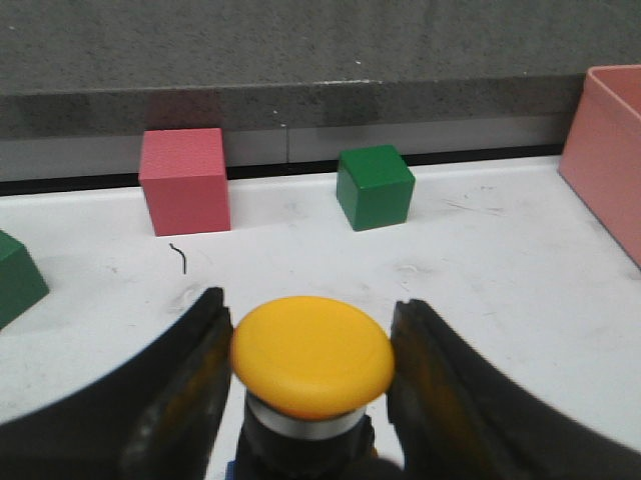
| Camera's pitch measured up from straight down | 43 deg |
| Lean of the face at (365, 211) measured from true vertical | 1 deg |
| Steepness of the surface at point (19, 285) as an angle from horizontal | 90 deg |
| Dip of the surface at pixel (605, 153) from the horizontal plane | 85 deg |
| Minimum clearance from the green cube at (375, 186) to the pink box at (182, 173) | 9.2 centimeters |
